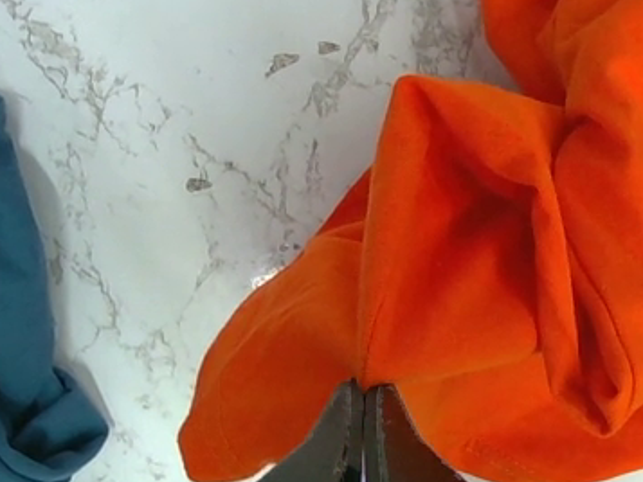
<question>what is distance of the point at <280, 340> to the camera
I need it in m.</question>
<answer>0.161 m</answer>
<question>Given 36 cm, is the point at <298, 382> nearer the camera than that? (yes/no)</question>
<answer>yes</answer>
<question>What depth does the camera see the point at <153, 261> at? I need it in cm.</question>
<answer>31.3 cm</answer>
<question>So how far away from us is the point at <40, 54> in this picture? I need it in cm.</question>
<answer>31.1 cm</answer>
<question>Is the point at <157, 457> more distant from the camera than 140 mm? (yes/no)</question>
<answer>yes</answer>
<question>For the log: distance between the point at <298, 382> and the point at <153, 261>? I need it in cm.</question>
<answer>17.0 cm</answer>
